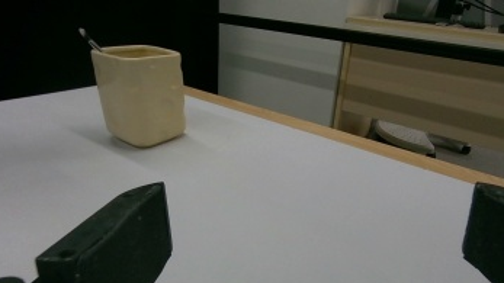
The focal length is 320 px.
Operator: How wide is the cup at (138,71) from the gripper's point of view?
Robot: Close to 96mm.
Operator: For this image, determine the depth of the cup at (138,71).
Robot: Maybe 348mm.
